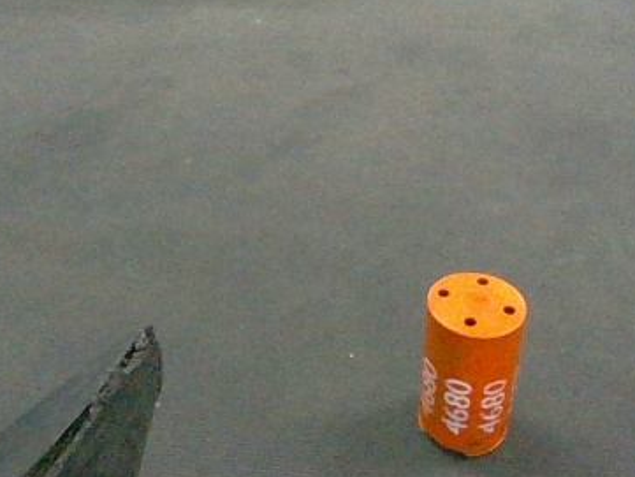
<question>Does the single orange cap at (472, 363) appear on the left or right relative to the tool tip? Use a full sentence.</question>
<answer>With respect to the fingers, the single orange cap at (472, 363) is located on the right.</answer>
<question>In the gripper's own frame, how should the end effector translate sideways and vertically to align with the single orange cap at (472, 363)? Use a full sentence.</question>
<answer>The in-plane displacement from the gripper axis to the single orange cap at (472, 363) amounts to 37 mm to the right and 151 mm down.</answer>
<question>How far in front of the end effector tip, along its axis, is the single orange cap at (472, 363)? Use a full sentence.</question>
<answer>Ignoring sideways offset, the single orange cap at (472, 363) is ahead of the fingertips along the approach axis by 152 mm.</answer>
